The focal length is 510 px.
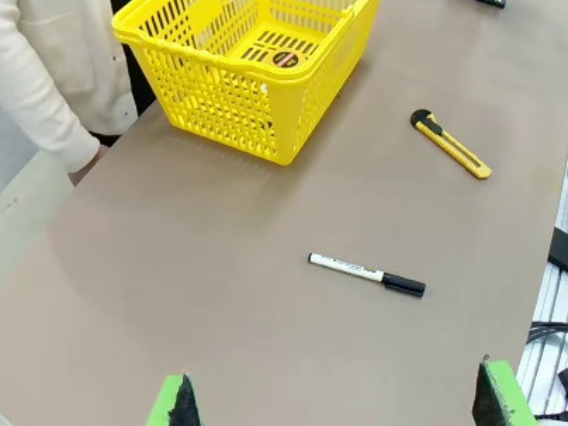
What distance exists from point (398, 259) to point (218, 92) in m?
0.285

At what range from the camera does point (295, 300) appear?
1.825 feet

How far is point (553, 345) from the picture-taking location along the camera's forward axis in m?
0.652

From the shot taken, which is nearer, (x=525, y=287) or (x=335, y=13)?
(x=525, y=287)

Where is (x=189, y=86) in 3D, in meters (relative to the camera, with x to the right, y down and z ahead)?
(-0.115, -0.151, 0.592)

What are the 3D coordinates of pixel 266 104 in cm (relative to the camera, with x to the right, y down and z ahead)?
(-2.0, -11.9, 55.2)

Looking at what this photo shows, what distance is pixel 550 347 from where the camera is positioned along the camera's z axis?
2.128 feet

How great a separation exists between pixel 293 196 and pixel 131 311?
0.242 meters

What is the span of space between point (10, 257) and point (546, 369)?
1.700 m

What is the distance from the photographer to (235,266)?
581 mm

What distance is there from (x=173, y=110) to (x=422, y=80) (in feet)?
1.262

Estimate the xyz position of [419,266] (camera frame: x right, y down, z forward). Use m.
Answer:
(0.158, 0.062, 0.576)

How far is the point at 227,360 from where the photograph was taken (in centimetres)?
51.7

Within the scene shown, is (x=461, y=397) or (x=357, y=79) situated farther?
(x=357, y=79)

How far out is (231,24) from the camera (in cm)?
76.4

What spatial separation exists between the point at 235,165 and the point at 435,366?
14.03 inches

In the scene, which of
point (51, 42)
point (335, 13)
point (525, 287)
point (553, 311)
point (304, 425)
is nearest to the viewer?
point (304, 425)

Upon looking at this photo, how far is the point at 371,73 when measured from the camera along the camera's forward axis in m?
0.771

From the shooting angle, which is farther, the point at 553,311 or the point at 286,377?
the point at 553,311

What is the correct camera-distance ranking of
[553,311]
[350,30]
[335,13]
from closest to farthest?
[350,30] → [553,311] → [335,13]

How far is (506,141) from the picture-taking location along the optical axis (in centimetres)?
69.0

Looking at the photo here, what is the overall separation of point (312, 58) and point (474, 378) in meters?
0.377

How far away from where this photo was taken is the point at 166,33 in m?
0.635
